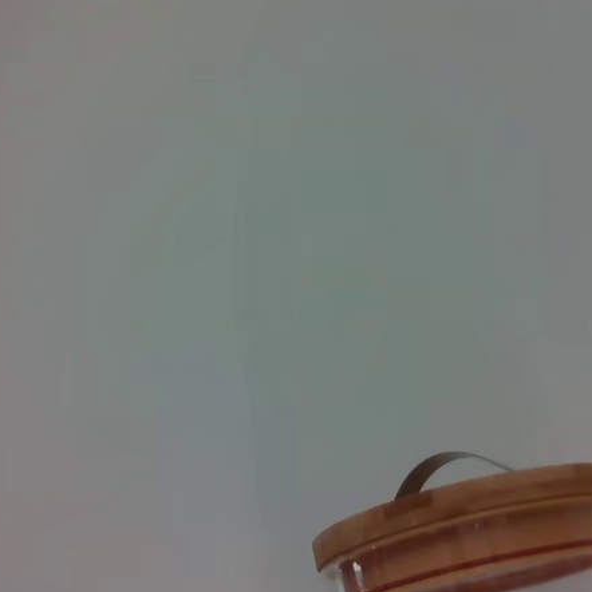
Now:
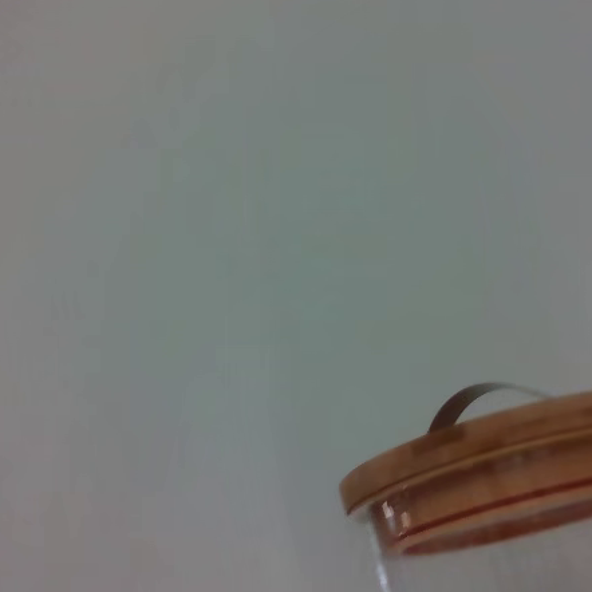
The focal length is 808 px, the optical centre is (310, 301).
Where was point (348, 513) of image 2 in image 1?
[320, 569]
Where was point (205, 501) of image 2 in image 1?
[170, 551]
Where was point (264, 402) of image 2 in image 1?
[235, 456]
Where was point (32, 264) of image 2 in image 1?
[13, 308]
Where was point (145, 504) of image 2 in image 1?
[109, 551]
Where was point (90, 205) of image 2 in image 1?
[75, 255]
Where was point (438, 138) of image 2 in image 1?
[414, 218]
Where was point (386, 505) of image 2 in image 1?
[356, 564]
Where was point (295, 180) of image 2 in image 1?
[277, 246]
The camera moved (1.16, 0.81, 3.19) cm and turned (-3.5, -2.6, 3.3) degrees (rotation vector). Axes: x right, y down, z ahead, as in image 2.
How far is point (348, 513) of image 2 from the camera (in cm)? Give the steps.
Match in image 1: (320, 569)
Lens distortion: small
Without the rotation = (320, 569) rotated by (3.5, 2.6, -3.3) degrees = (370, 514)
Parallax in x = 370 − 348 = 22 px
Pixels from centre = 370 − 310 = 60 px
Depth = (focal length × move right − pixels from centre × move ahead) / parallax = (808 × 1.16 − 60 × 3.19) / 22 = (937.28 − 191.4) / 22 = 745.88 / 22 = 33.9 cm
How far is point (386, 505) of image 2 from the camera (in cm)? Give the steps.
Match in image 1: (356, 564)
Lens distortion: small
Without the rotation = (356, 564) rotated by (3.5, 2.6, -3.3) degrees = (405, 507)
Parallax in x = 405 − 386 = 19 px
Pixels from centre = 405 − 310 = 95 px
Depth = (focal length × move right − pixels from centre × move ahead) / parallax = (808 × 1.16 − 95 × 3.19) / 19 = (937.28 − 303.05) / 19 = 634.23 / 19 = 33.4 cm
